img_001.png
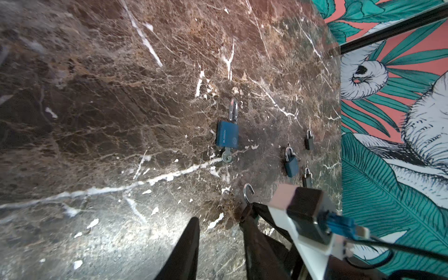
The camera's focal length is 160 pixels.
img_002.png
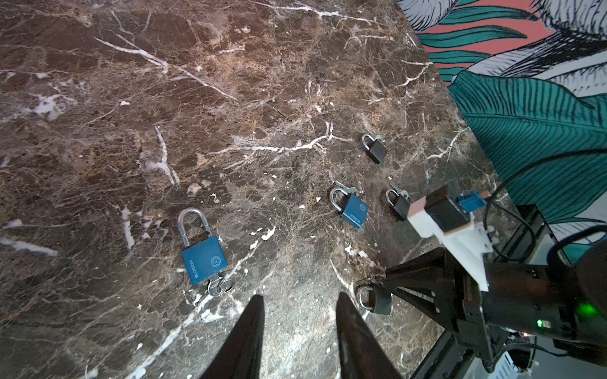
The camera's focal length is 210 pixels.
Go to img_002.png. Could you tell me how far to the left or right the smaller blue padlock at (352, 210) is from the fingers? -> Right by 84 mm
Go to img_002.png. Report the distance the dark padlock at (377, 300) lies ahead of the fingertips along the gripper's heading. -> 126 mm
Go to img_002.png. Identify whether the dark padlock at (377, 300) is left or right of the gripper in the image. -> Right
